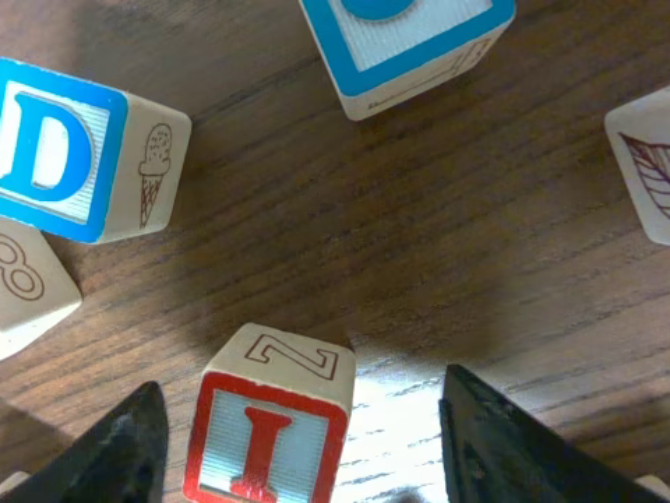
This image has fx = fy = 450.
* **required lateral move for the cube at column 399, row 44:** right
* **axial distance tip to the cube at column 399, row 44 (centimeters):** 0.9
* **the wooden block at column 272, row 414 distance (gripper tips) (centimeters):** 1.0
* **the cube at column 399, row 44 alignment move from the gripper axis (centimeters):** right 1.8 / up 7.1
